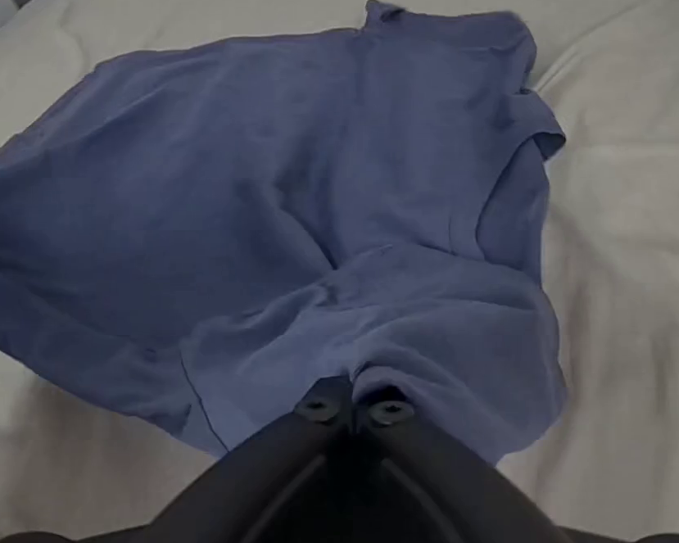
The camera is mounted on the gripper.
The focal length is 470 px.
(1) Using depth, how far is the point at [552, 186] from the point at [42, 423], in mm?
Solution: Roughly 433 mm.
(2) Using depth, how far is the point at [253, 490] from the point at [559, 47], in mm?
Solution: Roughly 470 mm.
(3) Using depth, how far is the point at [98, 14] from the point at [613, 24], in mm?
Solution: Roughly 928 mm.
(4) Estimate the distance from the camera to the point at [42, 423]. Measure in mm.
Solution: Roughly 318 mm.
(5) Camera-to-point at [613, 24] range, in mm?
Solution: Roughly 389 mm.
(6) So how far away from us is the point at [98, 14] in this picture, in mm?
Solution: Roughly 775 mm.
